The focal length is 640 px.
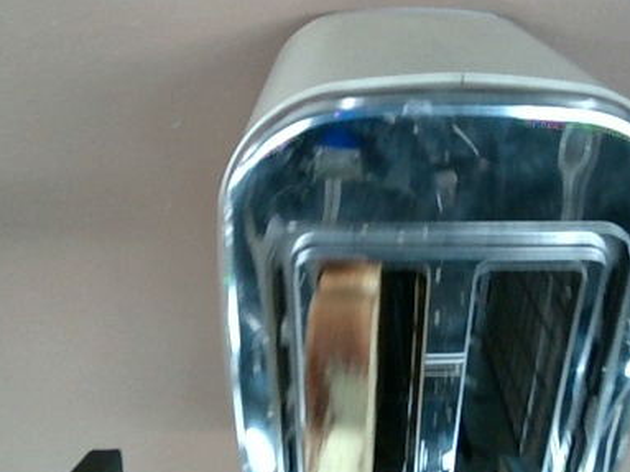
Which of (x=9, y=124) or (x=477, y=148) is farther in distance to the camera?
(x=9, y=124)

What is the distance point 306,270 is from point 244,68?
0.605 ft

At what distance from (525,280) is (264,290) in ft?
0.399

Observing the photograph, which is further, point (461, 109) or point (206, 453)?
point (206, 453)

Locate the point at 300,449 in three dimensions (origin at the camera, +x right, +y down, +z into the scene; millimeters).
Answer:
(-5, 84, 249)

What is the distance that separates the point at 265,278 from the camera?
0.211m

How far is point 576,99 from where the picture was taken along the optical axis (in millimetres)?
183

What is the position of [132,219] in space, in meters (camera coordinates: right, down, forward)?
(-0.112, -0.010, 0.402)

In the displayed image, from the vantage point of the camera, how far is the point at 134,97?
14.42 inches

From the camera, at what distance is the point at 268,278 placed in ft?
0.693

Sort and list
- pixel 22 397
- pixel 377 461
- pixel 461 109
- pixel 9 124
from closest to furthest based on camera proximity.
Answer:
pixel 461 109, pixel 377 461, pixel 9 124, pixel 22 397

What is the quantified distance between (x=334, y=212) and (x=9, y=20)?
0.252 m

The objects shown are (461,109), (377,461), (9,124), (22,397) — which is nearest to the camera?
(461,109)

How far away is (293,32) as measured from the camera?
1.135ft

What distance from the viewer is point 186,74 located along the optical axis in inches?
14.14

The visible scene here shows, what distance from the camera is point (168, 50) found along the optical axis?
13.91 inches

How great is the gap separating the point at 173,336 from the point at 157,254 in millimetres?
64

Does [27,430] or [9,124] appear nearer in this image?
[9,124]

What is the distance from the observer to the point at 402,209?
195mm

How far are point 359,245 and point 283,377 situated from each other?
2.48 inches

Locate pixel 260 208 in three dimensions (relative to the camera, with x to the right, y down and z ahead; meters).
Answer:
(-0.016, -0.009, 0.198)

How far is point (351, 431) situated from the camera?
0.691 ft

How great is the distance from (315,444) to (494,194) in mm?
103
